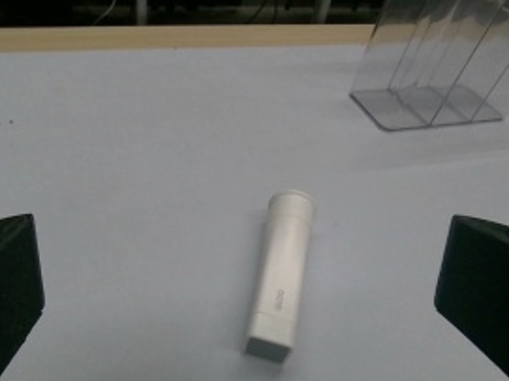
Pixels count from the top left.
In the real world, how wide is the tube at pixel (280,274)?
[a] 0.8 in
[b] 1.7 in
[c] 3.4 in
a
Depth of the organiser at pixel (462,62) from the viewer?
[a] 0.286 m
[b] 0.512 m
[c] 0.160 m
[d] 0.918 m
a
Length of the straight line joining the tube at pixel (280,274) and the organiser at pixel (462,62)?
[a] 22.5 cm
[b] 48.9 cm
a
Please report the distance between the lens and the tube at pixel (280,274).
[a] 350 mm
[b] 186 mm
b
